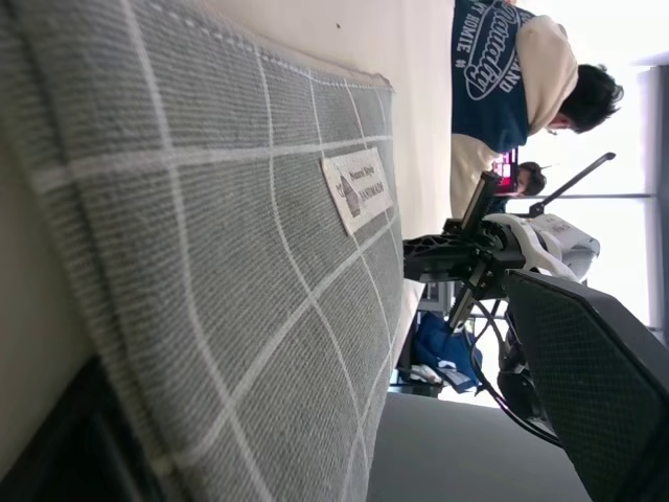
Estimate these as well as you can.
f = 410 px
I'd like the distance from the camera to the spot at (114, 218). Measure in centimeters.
6.7 cm
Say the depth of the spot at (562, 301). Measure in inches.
3.0 in
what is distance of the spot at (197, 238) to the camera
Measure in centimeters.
7.2 cm
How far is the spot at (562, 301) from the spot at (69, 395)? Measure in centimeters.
8.5 cm
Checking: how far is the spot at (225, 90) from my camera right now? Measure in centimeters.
8.2 cm
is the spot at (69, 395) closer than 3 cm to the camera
no
